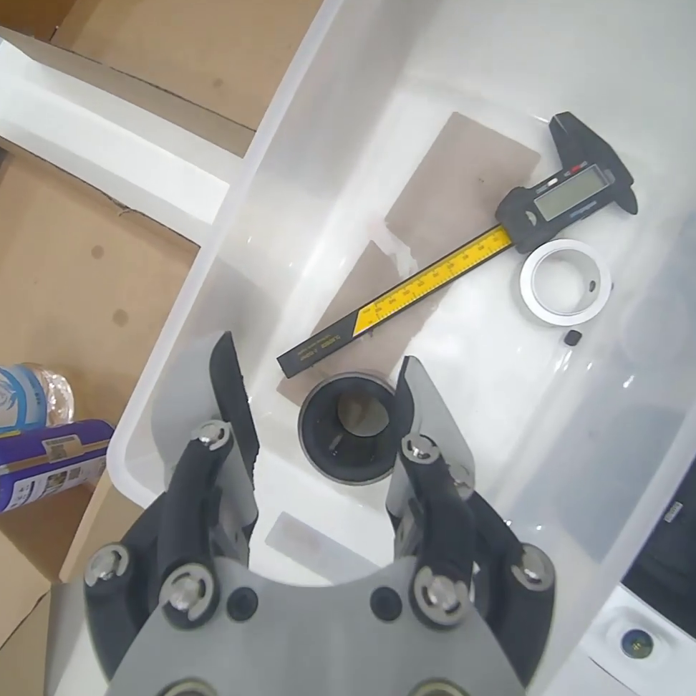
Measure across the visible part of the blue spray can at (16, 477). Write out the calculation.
Physical size ≈ 4.3 cm
Edge pixels: (6, 433), (24, 506)
Size in pixels = √((24 - 6)² + (506 - 433)²) = 75 px
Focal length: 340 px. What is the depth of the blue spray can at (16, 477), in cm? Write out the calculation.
Distance from the camera = focal length · physical size / size in pixels = 340 · 4.3 / 75 = 19.5 cm
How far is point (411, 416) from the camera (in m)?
0.109
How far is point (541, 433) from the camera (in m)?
0.199
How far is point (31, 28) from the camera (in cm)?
26.6
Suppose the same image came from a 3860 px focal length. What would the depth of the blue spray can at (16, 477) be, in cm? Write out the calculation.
Distance from the camera = focal length · physical size / size in pixels = 3860 · 4.3 / 75 = 221.3 cm
